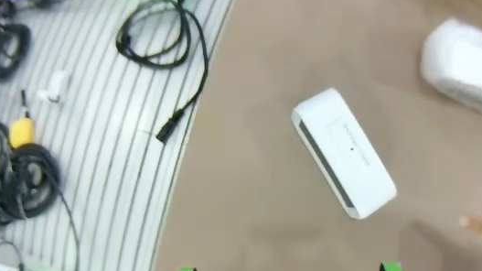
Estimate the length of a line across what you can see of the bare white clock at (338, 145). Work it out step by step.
True size ≈ 13.2 cm
Opposite edges: (310, 98), (377, 209)
Apparent size = sqrt((377 - 310)^2 + (209 - 98)^2) = 130 px
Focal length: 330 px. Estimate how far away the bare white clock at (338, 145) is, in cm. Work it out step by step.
Depth = focal length * true size / apparent size = 330 * 13.2 / 130 = 33.5 cm
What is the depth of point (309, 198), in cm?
39.6
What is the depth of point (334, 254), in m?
0.393
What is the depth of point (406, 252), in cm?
39.4
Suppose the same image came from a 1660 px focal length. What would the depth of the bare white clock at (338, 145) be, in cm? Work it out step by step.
Depth = focal length * true size / apparent size = 1660 * 13.2 / 130 = 168.6 cm
